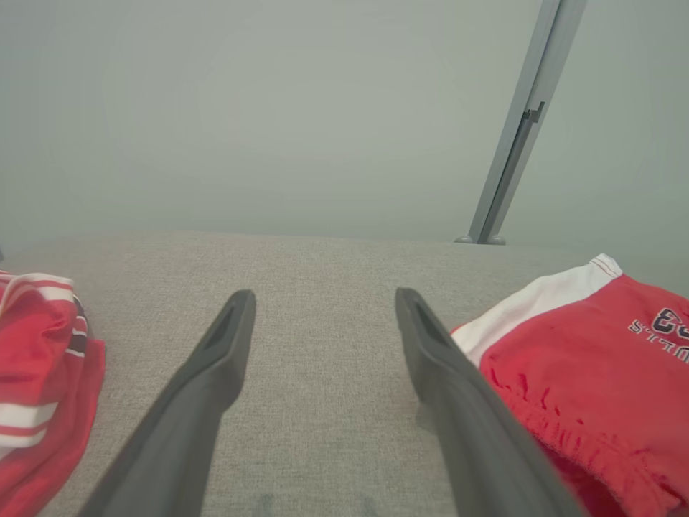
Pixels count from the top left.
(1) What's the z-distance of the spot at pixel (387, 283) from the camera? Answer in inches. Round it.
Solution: 13
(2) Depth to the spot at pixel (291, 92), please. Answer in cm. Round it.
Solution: 58
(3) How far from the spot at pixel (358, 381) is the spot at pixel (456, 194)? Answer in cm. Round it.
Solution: 56
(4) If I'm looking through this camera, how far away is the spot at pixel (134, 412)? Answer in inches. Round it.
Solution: 8
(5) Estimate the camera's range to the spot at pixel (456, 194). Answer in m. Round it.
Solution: 0.70
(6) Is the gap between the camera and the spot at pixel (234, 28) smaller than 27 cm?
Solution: no
